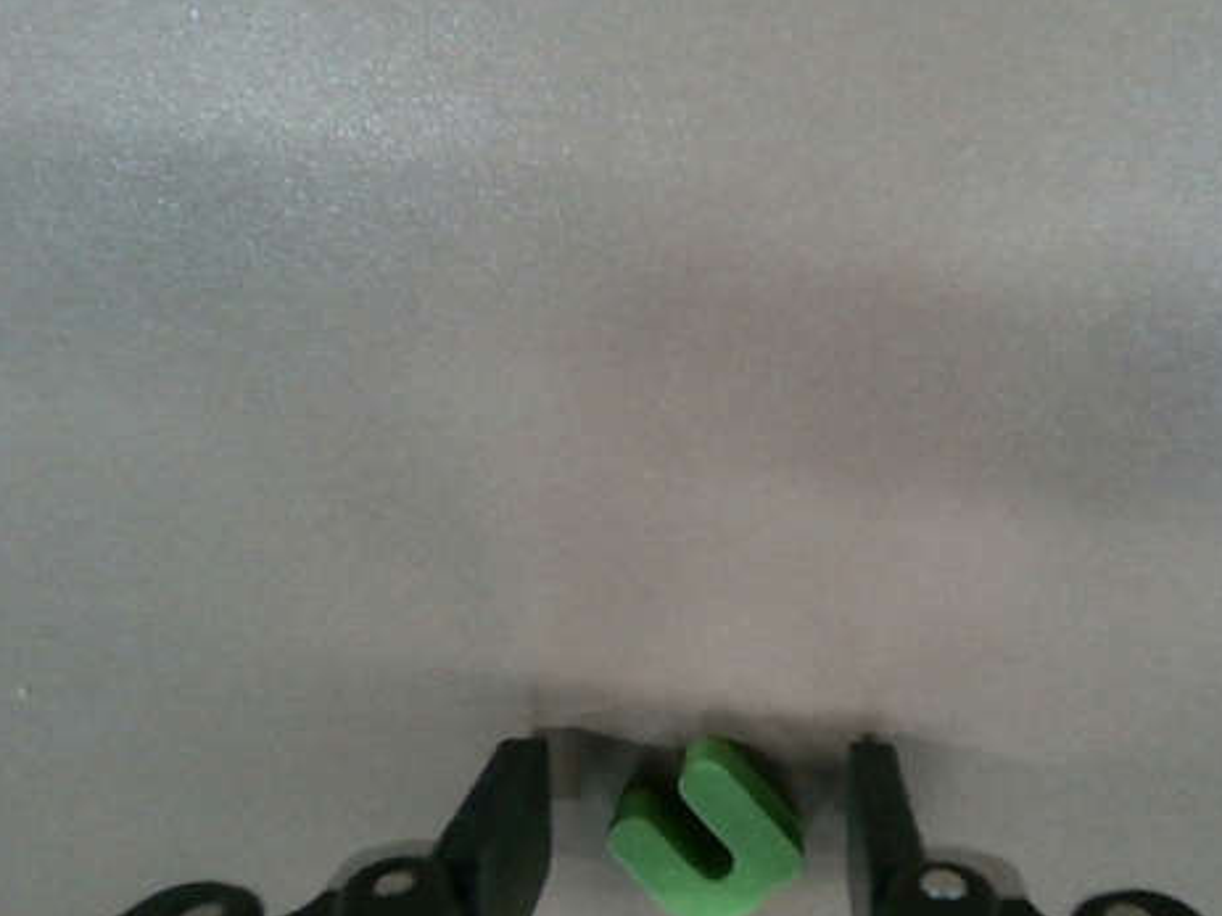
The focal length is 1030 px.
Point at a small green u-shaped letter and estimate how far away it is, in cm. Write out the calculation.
Position in the image: (711, 864)
Opposite edges: (644, 892), (768, 785)
Size in the image = sqrt((768 - 644)**2 + (892 - 785)**2) = 164 px
Physical size ~ 2.5 cm
Distance = focal length * physical size / size in the image = 1030 * 2.5 / 164 = 15.7 cm
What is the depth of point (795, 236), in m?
0.141
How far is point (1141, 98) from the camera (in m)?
0.135
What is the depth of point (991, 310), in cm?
14.1
